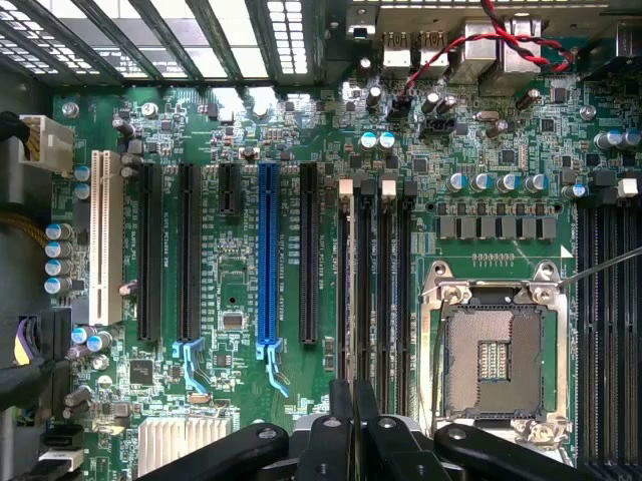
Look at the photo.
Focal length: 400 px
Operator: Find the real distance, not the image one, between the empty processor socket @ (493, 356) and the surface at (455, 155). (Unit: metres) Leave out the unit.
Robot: 0.106
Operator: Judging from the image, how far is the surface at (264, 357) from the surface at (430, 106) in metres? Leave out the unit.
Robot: 0.150
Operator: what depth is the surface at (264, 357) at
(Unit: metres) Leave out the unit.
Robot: 0.193
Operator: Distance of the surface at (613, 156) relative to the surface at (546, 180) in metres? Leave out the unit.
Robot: 0.043
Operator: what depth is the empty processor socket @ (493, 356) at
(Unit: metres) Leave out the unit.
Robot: 0.203
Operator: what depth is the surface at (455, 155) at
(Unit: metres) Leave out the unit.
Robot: 0.206
